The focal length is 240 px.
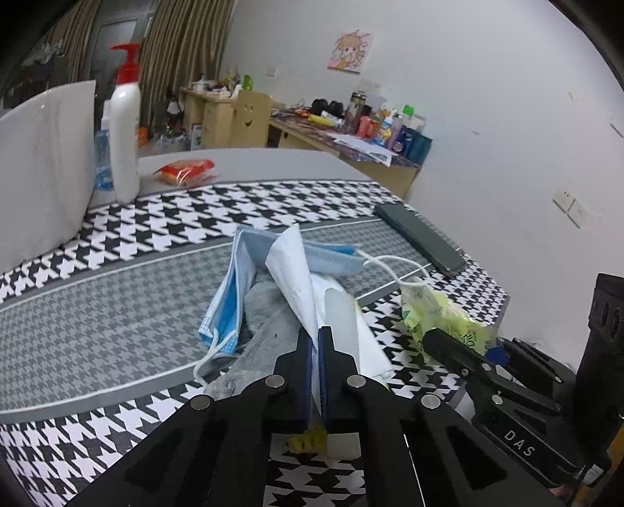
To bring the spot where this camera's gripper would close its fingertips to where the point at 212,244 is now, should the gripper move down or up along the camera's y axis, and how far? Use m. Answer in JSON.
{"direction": "up", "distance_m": 0.060}

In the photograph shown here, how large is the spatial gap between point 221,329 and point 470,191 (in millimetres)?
1088

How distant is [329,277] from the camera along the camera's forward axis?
17.7cm

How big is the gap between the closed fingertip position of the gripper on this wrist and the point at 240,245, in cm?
7.6

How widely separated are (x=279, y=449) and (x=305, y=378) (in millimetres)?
69

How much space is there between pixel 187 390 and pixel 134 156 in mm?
250

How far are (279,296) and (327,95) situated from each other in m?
1.601

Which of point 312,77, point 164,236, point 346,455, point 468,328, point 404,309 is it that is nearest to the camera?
point 346,455

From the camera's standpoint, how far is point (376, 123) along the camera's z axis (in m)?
0.971

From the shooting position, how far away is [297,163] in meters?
0.437

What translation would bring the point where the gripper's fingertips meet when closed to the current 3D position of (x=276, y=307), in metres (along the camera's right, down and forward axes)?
(-0.021, -0.014, 0.002)

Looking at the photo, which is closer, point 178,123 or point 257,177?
point 257,177

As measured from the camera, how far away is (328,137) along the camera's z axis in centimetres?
73.9

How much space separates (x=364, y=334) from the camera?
0.151 m

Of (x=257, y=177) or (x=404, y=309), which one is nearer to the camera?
(x=404, y=309)

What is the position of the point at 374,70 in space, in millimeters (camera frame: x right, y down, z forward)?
(333, -1110, 947)

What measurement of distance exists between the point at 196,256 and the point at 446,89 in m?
1.204

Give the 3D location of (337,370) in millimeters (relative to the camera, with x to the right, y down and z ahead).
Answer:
(9, 37, 85)

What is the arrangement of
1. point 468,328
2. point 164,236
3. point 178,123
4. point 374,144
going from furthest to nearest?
point 178,123, point 374,144, point 164,236, point 468,328

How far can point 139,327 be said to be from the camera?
5.16 inches

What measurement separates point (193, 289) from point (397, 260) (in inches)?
8.89

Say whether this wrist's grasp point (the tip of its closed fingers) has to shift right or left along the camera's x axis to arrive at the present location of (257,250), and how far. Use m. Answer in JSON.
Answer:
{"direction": "left", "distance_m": 0.038}

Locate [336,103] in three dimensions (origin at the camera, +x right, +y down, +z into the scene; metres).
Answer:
(0.121, -0.905, 1.065)

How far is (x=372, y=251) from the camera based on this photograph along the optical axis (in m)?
0.278

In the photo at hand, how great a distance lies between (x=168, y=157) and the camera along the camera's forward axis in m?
0.327

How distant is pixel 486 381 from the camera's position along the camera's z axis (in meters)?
0.094
